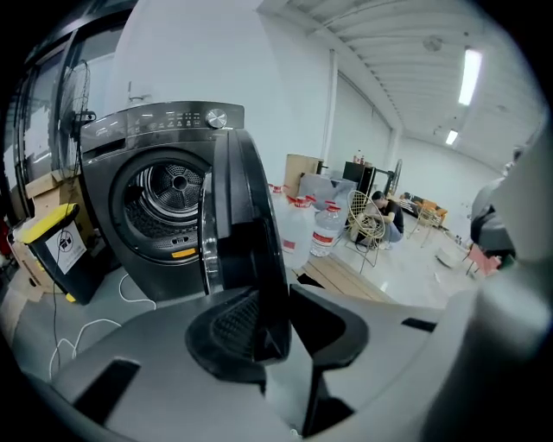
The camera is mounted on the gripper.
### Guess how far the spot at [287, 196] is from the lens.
approx. 838 millimeters

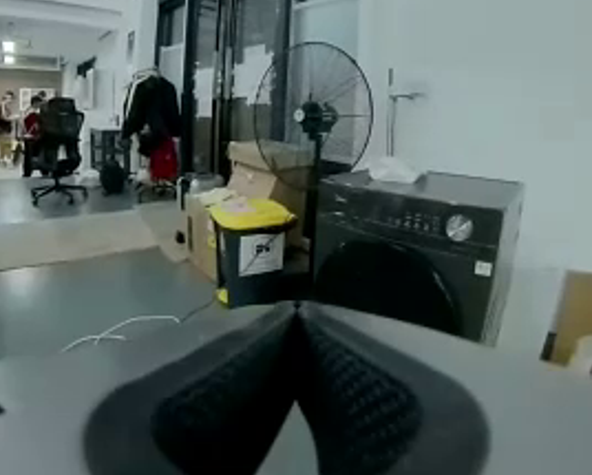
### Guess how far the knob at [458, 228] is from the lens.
approx. 823 millimeters

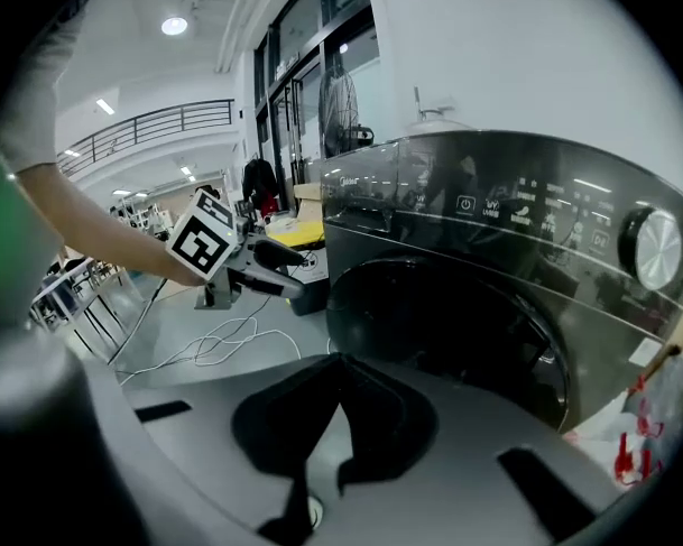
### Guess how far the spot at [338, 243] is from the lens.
approx. 357 millimeters

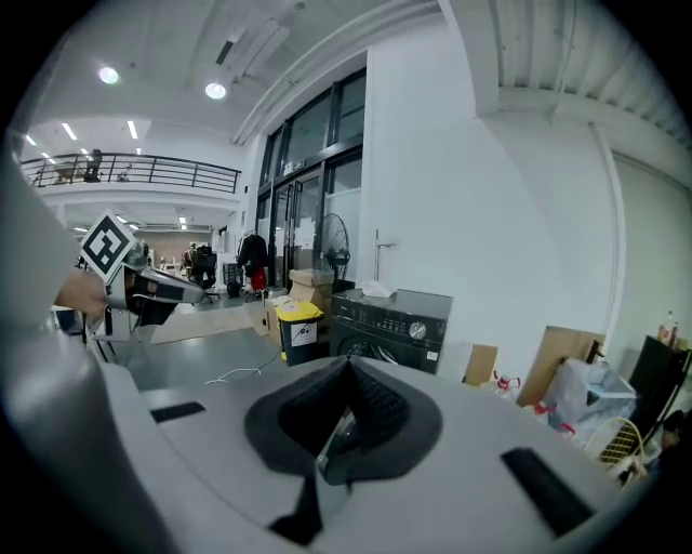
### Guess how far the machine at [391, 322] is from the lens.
approx. 673 millimeters

